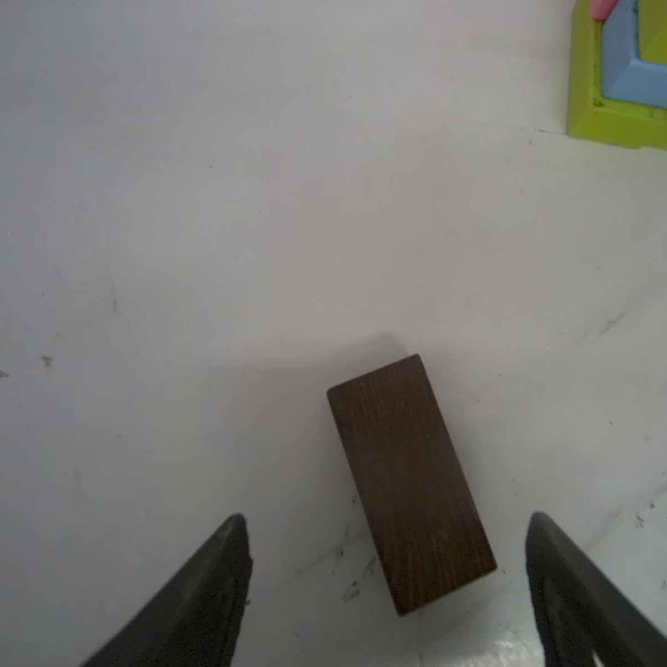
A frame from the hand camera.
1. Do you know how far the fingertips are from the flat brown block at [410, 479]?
1.6 cm
